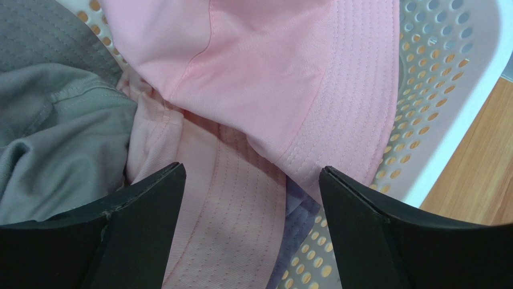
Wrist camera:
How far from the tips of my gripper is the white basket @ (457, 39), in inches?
6.9 in.
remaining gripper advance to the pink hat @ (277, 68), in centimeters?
6.5 cm.
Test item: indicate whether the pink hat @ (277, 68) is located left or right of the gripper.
Right.
